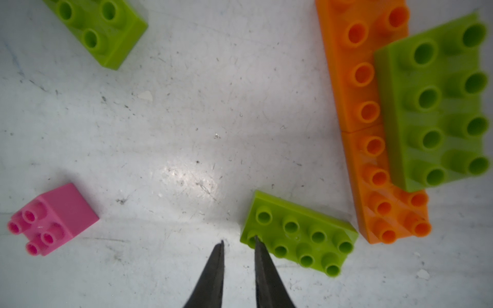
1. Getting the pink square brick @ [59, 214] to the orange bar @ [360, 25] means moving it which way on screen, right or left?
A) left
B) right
B)
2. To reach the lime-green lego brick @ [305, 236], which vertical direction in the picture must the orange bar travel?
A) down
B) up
A)
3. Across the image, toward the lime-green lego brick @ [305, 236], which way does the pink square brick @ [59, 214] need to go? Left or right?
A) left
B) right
B)
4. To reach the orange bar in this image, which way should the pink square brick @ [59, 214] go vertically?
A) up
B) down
A)
